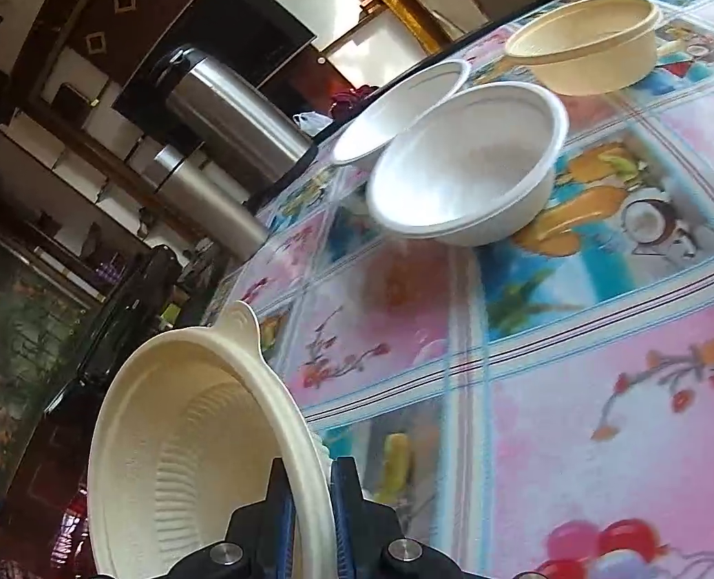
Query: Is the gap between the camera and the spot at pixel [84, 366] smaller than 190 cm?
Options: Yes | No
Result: Yes
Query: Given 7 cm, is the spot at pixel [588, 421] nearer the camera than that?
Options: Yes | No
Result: No
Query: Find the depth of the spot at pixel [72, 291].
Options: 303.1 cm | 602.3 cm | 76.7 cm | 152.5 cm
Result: 303.1 cm
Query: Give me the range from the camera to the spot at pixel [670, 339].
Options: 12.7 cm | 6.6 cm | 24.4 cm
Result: 12.7 cm
